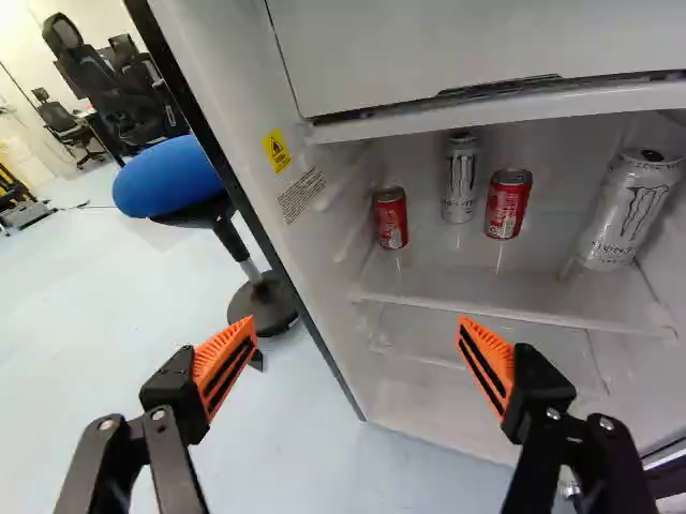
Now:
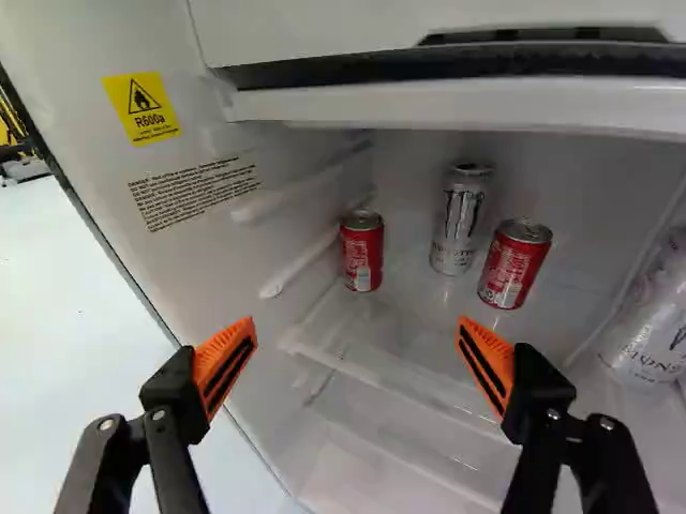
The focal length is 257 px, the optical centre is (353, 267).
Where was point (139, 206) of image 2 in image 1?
[283, 210]
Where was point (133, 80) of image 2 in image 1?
[271, 137]
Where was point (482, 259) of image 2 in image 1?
[483, 204]
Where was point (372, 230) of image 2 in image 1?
[398, 200]
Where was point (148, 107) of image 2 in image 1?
[278, 150]
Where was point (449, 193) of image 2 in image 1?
[450, 159]
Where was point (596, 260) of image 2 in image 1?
[571, 187]
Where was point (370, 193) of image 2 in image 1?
[384, 171]
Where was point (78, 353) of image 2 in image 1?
[152, 359]
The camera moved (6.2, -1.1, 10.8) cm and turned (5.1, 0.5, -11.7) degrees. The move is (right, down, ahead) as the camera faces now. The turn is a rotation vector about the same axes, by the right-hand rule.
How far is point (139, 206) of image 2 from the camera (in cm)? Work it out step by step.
Match in image 1: (283, 210)
Lens distortion: small
With the camera's turn undone = (283, 210) rotated by (-5.1, -0.5, 11.7) degrees = (292, 220)
Shift in x = 292 - 139 = 153 px
Pixels from centre = 292 - 353 = -61 px
Depth = (focal length * move right - pixels from centre * move ahead) / shift = (257 * 6.2 - (-61) * 10.8) / 153 = (1593.4 - (-658.8)) / 153 = 2252.2 / 153 = 14.7 cm
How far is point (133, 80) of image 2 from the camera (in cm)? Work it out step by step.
Match in image 1: (271, 137)
Lens distortion: small
With the camera's turn undone = (271, 137) rotated by (-5.1, -0.5, 11.7) degrees = (297, 151)
Shift in x = 297 - 133 = 164 px
Pixels from centre = 297 - 353 = -56 px
Depth = (focal length * move right - pixels from centre * move ahead) / shift = (257 * 6.2 - (-56) * 10.8) / 164 = (1593.4 - (-604.8)) / 164 = 2198.2 / 164 = 13.4 cm
